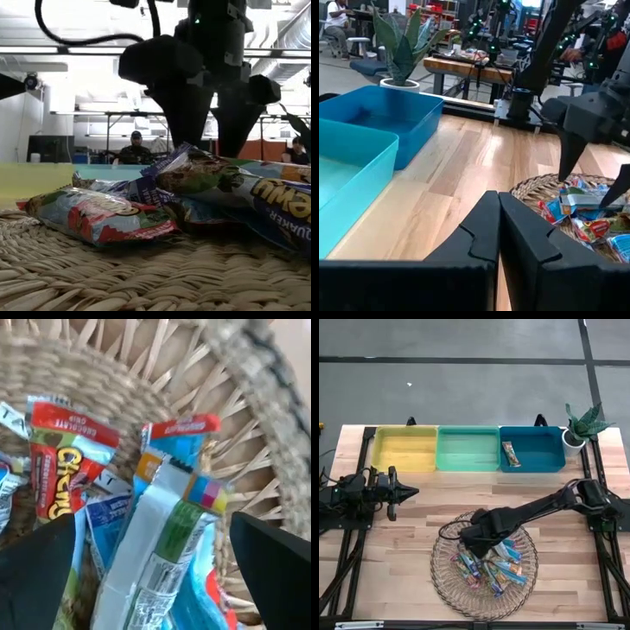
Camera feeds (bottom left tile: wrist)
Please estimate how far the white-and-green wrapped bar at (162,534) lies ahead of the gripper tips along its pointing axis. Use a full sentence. Along the tool axis, the white-and-green wrapped bar at (162,534) sits beyond the tool tip by 0.3 inches.
